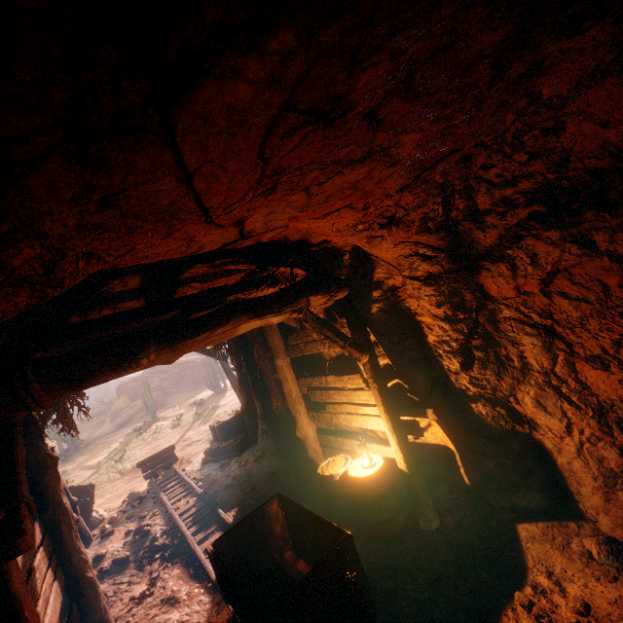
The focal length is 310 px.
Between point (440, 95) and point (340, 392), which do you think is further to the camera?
point (340, 392)

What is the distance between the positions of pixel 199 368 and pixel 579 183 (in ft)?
126

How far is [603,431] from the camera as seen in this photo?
3236 mm

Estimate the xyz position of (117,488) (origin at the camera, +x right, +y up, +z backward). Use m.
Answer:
(-7.61, -6.93, -12.21)

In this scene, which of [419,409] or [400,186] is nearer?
[400,186]

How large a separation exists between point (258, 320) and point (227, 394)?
2295 cm

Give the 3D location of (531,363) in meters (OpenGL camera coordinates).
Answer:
(2.47, -0.59, -3.51)

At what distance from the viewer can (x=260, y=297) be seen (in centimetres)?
361

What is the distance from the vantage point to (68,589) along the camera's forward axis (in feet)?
14.0

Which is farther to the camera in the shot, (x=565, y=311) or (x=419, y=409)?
(x=419, y=409)

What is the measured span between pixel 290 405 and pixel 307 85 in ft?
20.5

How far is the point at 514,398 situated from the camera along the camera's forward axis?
379 centimetres

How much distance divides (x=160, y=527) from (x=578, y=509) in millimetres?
7918

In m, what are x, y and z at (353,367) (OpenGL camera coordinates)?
(0.77, -1.01, -5.64)

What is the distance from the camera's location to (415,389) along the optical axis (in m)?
4.69

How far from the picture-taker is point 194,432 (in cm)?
1647

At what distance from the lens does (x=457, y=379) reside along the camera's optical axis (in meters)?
4.09

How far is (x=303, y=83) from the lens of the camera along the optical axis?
1.23 meters

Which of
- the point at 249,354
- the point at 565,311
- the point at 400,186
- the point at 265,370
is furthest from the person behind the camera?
the point at 249,354

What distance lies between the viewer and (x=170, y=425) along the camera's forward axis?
66.0 feet

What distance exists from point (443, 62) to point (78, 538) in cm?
670

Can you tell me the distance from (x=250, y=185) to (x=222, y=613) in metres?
5.60

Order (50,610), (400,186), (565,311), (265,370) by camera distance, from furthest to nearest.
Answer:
1. (265,370)
2. (50,610)
3. (565,311)
4. (400,186)
